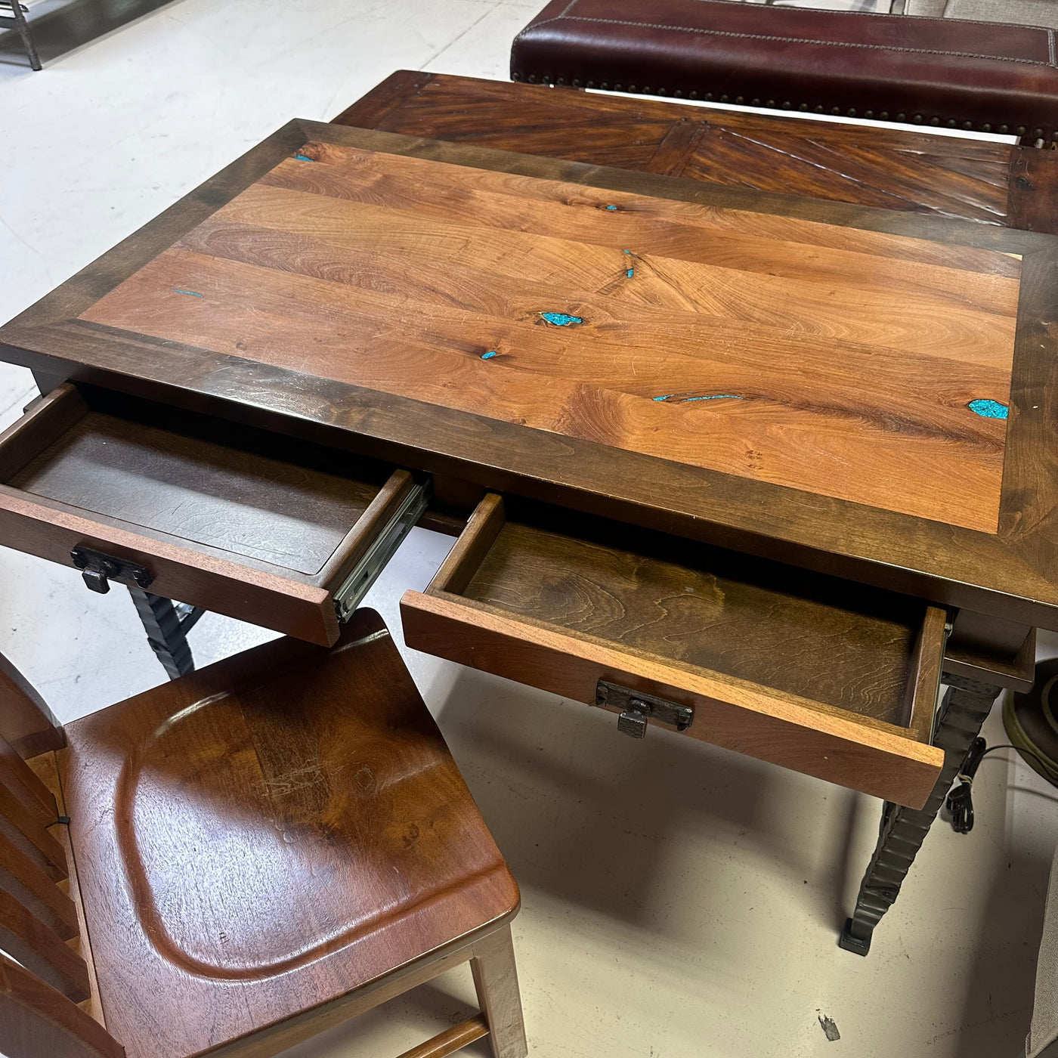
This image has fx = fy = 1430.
### how long the wooden drawer box at (697, 639) in real life
About 1.7 ft

### Roughly how long would you say the turquoise inlay at (706, 397) is?
About 0.3 ft

### Range to the turquoise inlay at (706, 397)?
About 5.2 ft

